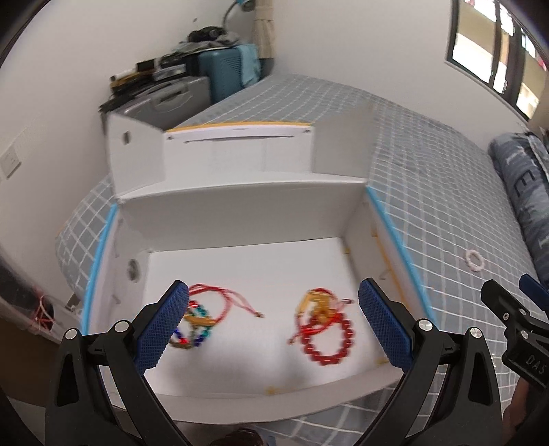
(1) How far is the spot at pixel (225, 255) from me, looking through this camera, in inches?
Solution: 12 inches
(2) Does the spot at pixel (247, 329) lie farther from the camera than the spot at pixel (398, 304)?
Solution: yep
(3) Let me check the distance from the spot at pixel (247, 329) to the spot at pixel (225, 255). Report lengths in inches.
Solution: 5 inches
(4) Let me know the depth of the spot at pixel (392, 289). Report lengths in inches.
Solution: 8 inches
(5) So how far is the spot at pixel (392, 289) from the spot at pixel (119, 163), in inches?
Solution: 15 inches
